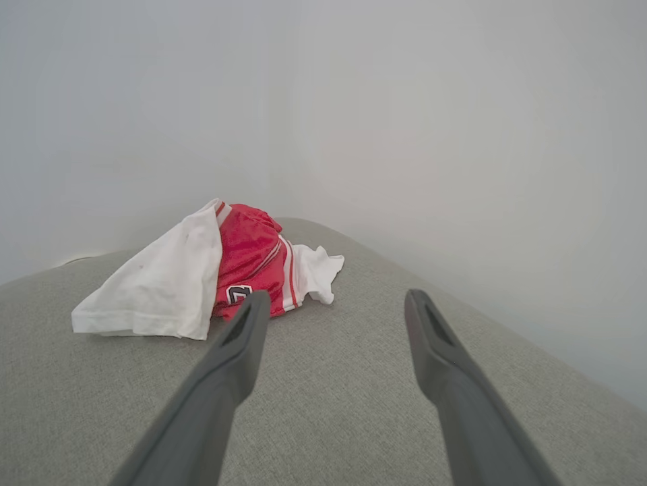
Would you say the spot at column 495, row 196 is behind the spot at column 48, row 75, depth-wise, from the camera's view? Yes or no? No.
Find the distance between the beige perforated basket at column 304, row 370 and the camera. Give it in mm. I can't find the beige perforated basket in this picture.
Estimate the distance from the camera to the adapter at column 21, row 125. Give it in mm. I can't spot any adapter.
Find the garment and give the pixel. column 215, row 270
